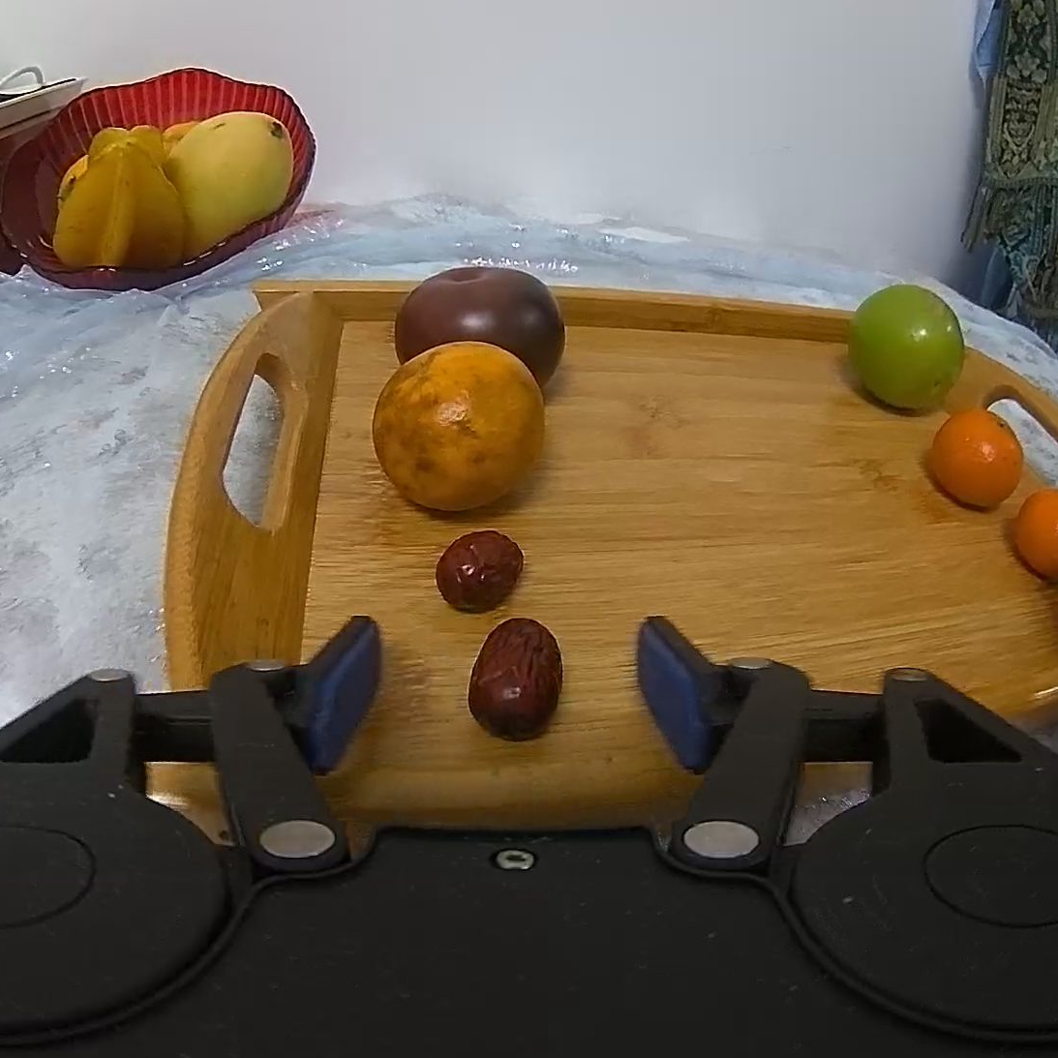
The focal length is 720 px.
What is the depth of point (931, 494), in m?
0.262
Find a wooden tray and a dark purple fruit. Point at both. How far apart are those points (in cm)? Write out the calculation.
Wooden tray: at (718, 480), depth ≈ 25.6 cm
Dark purple fruit: at (508, 310), depth ≈ 26.0 cm
Difference in the image plane ≈ 9.9 cm
Depth difference = 26.0 - 25.6 = 0.4 cm
Distance = √(difference in the image plane² + depth difference²) = √(9.9² + 0.4²) = 9.9 cm
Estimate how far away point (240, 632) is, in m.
0.161
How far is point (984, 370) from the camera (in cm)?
31.7
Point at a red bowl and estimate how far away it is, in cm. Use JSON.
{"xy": [180, 96], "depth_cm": 45.3}
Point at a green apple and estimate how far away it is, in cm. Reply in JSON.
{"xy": [906, 336], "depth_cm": 29.0}
